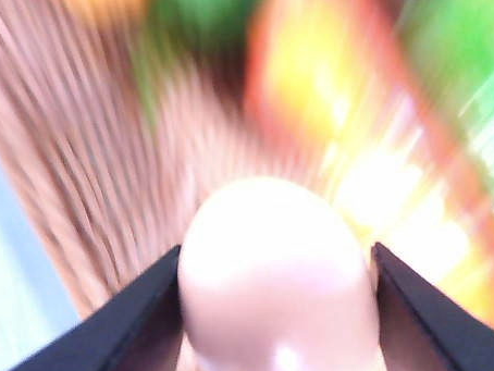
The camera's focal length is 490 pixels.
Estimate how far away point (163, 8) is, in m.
0.163
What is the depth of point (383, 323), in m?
0.107
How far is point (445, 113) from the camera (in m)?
0.186
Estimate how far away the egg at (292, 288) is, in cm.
10.3
